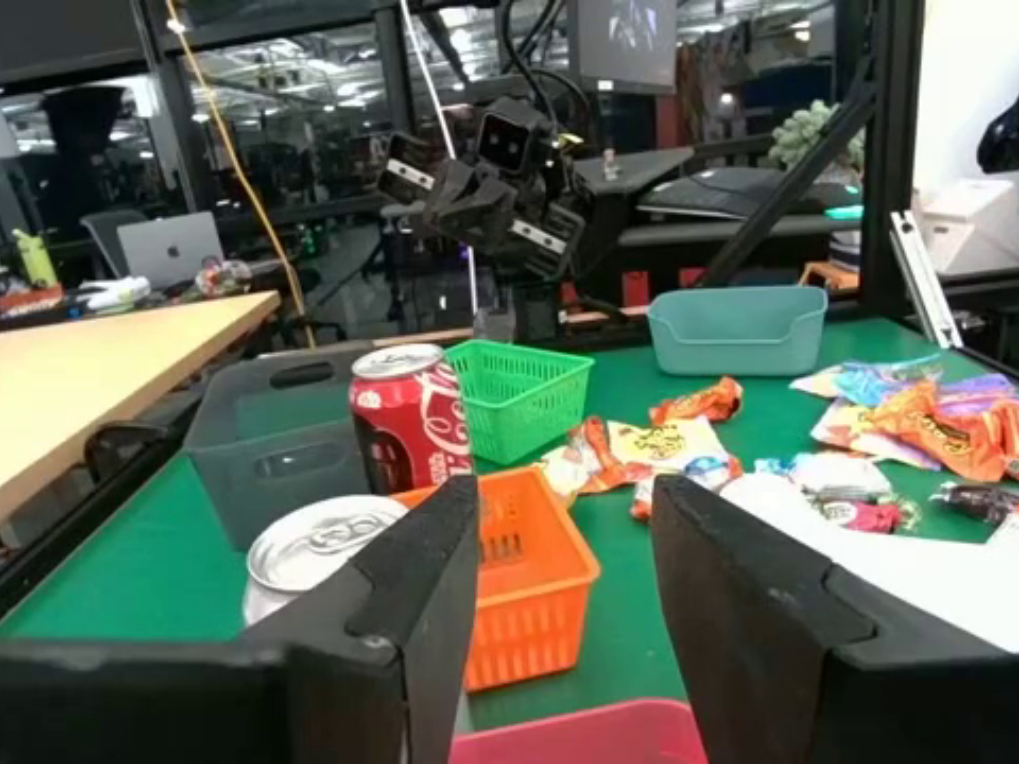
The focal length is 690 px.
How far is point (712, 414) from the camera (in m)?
0.539
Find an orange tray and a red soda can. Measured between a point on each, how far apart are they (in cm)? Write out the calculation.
Orange tray: at (538, 561), depth ≈ 37.9 cm
Red soda can: at (404, 385), depth ≈ 37.5 cm
Gap across the image ≈ 12.2 cm
Depth gap = 37.9 - 37.5 = 0.4 cm
Straight-line distance = √(gap across the image² + depth gap²) = √(12.2² + 0.4²) = 12.2 cm
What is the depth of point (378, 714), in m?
0.053
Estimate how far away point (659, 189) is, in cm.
113.9
